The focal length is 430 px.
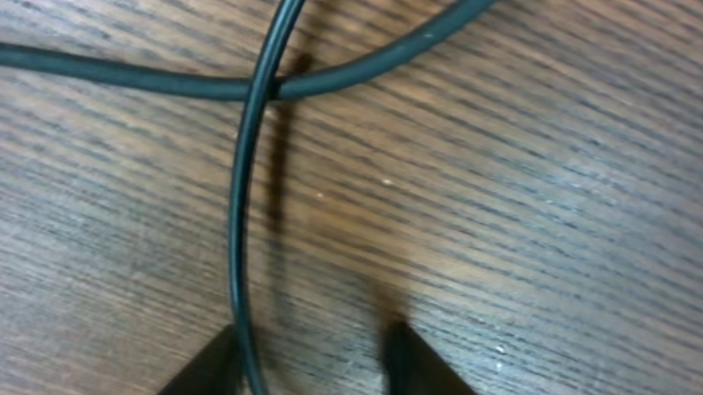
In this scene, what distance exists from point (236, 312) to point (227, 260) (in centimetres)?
1.1

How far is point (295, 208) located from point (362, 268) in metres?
0.019

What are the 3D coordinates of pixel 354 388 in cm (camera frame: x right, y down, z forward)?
(0.0, 4.5, 10.2)

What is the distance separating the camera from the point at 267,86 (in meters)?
0.074

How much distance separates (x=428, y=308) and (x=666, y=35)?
6.6 centimetres

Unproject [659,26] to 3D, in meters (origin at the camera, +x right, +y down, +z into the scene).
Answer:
(0.052, -0.029, 0.076)

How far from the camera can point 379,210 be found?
0.281ft

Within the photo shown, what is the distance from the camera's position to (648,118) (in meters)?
0.081

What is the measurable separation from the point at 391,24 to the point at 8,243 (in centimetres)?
8.8

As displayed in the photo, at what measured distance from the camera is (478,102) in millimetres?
79

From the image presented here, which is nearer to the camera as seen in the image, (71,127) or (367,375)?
(71,127)

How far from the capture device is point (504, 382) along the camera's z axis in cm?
10.3

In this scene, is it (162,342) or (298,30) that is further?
(162,342)

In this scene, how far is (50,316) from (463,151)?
0.312 ft

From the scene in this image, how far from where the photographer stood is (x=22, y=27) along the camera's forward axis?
0.229 feet

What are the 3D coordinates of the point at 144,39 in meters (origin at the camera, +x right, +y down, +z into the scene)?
(-0.036, -0.027, 0.072)

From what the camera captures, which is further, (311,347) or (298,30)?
(311,347)

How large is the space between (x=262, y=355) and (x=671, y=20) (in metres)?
0.101

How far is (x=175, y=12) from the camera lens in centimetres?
7.0

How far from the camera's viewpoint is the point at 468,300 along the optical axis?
9.4 centimetres

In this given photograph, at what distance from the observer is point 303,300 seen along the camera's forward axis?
0.304ft
